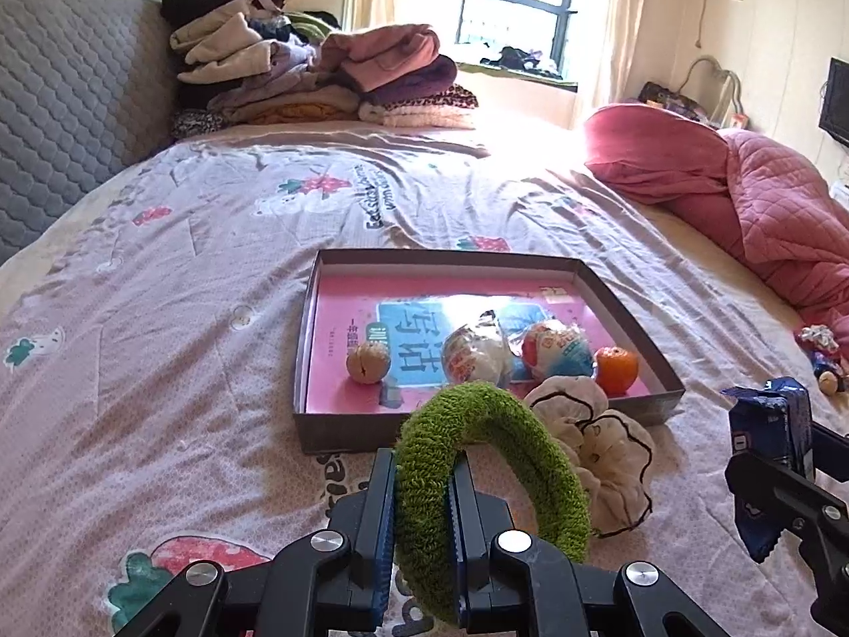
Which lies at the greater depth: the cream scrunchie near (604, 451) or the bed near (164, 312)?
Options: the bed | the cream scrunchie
the bed
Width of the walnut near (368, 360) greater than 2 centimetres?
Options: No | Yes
Yes
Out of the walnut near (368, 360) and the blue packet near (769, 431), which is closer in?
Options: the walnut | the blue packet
the blue packet
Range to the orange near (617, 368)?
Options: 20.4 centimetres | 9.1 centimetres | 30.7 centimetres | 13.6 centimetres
30.7 centimetres
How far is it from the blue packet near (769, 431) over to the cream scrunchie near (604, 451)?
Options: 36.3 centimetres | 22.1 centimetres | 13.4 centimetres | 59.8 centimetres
13.4 centimetres
